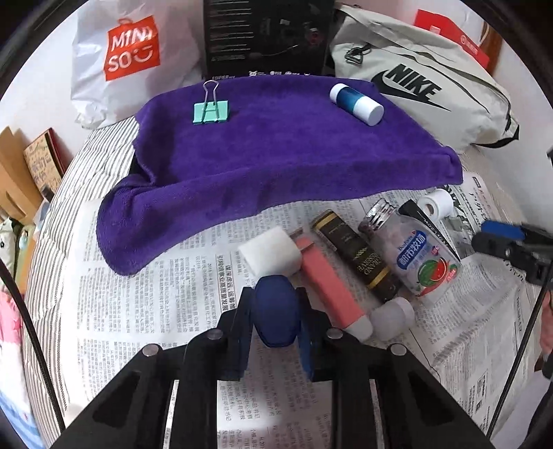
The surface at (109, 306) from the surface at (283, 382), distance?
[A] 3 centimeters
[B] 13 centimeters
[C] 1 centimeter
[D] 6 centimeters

B

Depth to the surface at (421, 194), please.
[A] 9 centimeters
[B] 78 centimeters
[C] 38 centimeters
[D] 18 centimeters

D

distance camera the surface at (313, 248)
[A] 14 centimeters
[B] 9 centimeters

A

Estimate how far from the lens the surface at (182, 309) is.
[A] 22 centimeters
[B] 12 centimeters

B

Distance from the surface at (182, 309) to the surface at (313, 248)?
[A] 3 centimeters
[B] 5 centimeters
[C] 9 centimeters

C

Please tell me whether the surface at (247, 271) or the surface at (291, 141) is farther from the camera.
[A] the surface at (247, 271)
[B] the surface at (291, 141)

B

